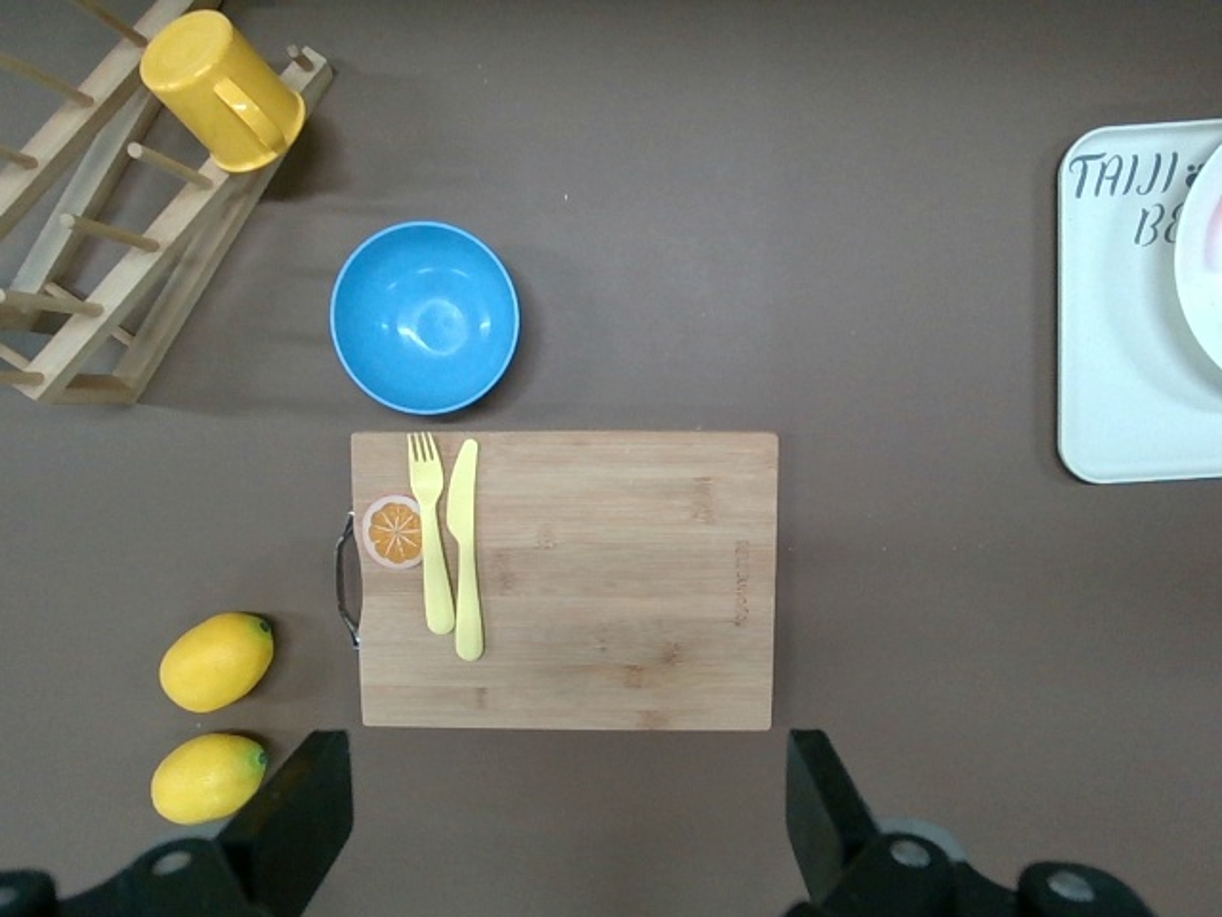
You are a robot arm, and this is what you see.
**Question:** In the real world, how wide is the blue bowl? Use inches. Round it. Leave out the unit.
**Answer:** 5

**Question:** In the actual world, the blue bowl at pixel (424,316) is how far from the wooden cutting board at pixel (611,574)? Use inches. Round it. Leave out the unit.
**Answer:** 10

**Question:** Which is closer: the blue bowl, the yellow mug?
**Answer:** yellow mug

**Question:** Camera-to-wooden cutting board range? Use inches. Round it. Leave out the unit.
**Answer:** 23

